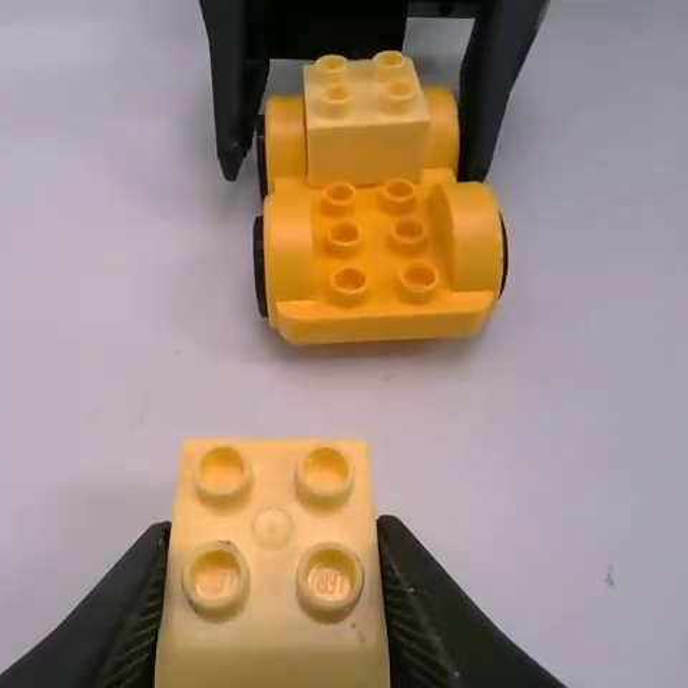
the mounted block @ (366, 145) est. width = 3 cm.
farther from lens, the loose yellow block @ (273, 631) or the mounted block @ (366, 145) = The mounted block.
